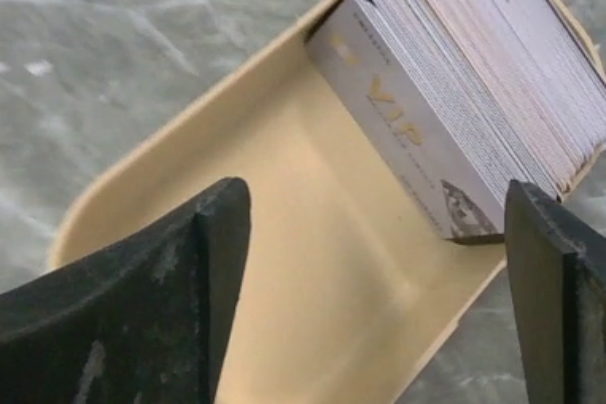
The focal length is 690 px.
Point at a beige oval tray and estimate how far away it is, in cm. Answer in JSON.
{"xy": [358, 290], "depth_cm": 24.0}
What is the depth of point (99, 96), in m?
0.224
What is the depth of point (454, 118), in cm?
20.8
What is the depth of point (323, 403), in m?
0.222
